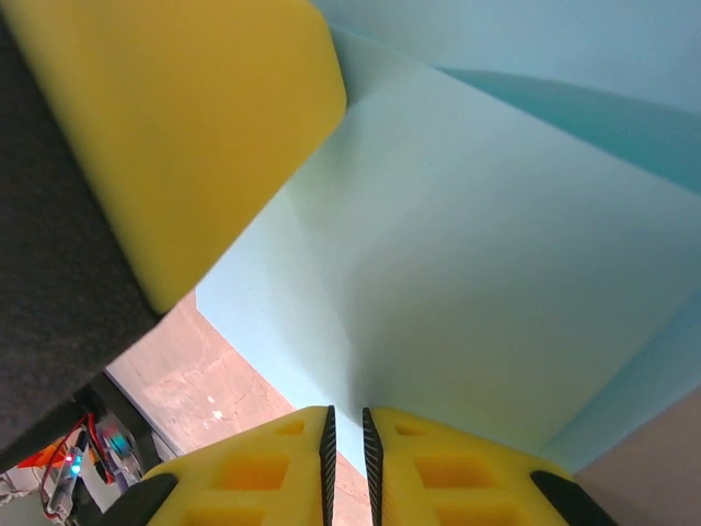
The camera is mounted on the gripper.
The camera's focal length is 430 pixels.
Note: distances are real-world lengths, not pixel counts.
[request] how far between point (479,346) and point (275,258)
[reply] 4.7 cm
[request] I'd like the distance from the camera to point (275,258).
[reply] 9.4 cm
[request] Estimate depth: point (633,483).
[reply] 5.8 cm
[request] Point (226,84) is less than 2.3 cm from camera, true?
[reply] no
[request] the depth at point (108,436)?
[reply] 29.8 cm
